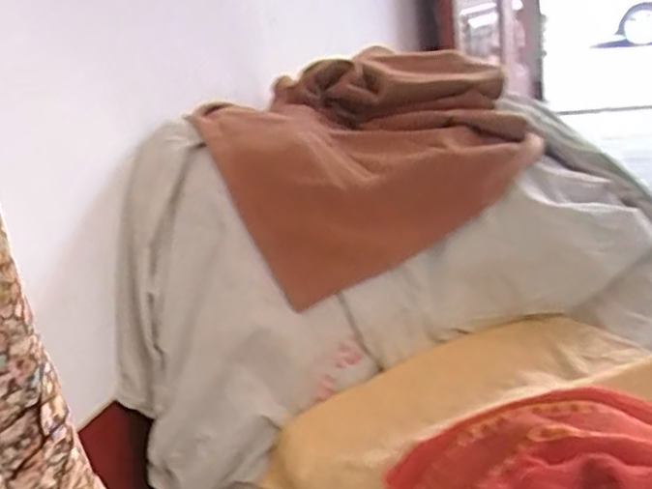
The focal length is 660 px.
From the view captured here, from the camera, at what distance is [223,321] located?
878mm

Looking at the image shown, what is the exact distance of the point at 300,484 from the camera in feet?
2.503

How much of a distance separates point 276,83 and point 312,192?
0.440 meters

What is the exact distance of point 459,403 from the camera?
0.843 m

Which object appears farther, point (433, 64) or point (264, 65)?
point (264, 65)

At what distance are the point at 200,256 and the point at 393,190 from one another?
0.287 meters

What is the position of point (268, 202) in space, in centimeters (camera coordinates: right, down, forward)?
(-8.3, -6.0, 94.1)

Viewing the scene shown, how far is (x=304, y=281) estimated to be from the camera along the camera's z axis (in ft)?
2.984

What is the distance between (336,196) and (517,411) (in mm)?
415

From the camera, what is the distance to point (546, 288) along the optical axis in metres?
0.987

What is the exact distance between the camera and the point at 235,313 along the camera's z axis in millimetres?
880

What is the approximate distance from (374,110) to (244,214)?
0.319m

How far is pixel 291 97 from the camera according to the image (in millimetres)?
1162

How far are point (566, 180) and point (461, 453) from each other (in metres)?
0.596

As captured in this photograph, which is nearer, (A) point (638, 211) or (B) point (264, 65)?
(A) point (638, 211)

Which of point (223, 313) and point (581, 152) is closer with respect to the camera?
point (223, 313)

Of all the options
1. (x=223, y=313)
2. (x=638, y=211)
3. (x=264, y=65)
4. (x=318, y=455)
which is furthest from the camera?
(x=264, y=65)

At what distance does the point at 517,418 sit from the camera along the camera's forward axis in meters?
0.616

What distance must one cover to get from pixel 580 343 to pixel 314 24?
2.968 ft

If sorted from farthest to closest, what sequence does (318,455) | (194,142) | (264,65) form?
(264,65), (194,142), (318,455)

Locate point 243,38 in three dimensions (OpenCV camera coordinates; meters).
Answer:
(-0.175, -0.437, 1.386)

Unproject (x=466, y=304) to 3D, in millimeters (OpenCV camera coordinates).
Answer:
(205, 88, 955)

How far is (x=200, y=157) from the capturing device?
3.173 ft
